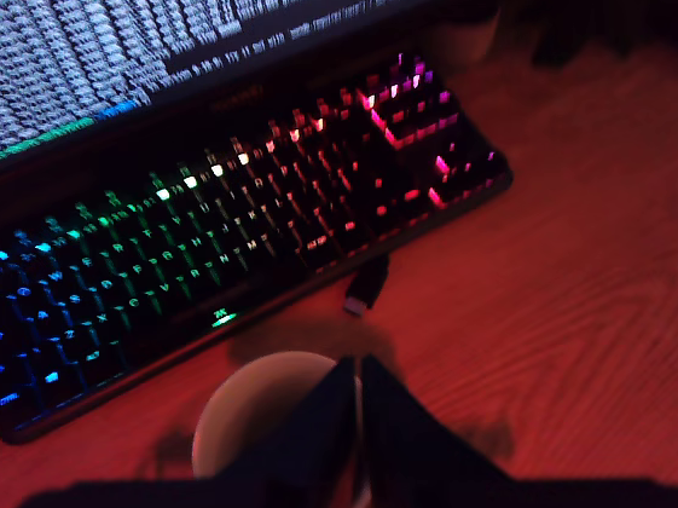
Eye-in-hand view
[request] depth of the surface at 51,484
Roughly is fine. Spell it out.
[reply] twelve inches
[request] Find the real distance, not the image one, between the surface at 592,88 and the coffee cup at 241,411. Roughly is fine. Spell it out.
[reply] fifteen inches
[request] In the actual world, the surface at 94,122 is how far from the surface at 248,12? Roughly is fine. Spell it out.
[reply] four inches
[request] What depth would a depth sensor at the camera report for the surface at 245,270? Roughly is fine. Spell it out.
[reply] thirteen inches
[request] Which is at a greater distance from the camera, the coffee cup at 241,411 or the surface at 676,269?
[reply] the surface at 676,269
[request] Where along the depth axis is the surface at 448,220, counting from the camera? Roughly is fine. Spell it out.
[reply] fourteen inches
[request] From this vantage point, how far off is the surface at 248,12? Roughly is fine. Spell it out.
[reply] ten inches
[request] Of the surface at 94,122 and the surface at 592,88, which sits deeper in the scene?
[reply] the surface at 592,88
